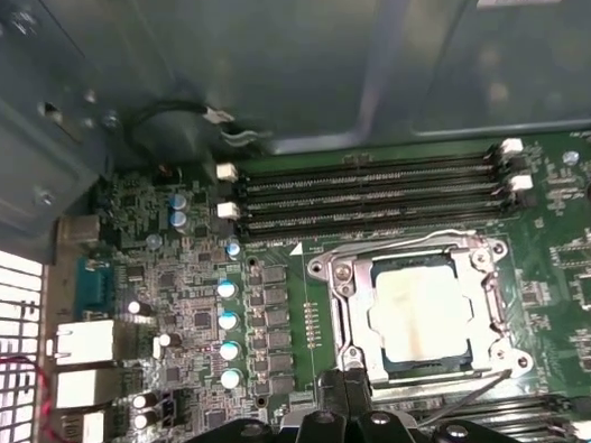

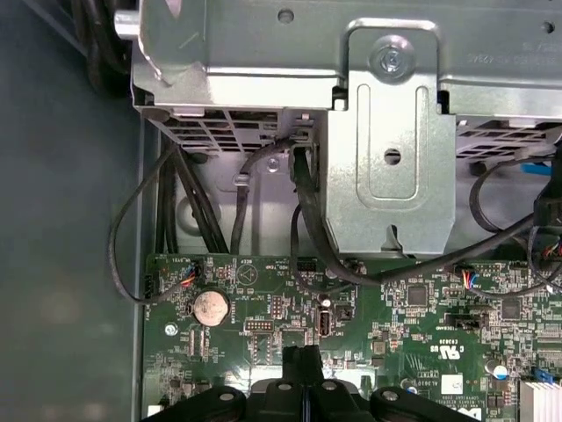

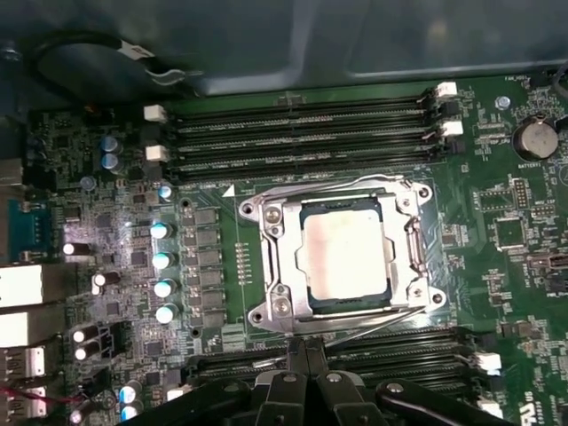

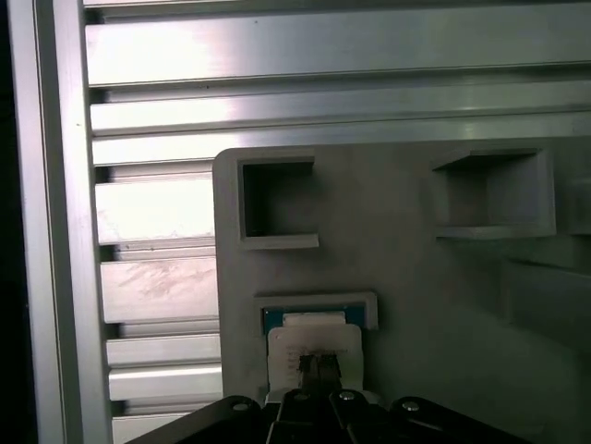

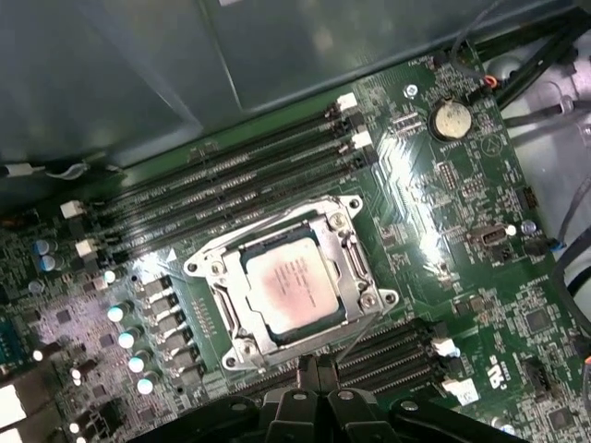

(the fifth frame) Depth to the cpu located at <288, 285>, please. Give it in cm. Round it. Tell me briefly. About 19 cm from the camera.
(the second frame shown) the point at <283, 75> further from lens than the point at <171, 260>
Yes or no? no
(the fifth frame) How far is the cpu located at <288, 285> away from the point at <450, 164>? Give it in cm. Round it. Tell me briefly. Estimated: 11 cm.
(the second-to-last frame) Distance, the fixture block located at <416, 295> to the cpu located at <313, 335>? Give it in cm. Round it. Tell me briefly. roughly 6 cm
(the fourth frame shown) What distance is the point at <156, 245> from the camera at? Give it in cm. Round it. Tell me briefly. I'd say 19 cm.
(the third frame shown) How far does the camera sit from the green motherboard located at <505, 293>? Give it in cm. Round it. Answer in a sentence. The camera is 19 cm from the green motherboard located at <505, 293>.
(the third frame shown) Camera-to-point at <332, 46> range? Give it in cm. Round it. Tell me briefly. Approximately 16 cm.
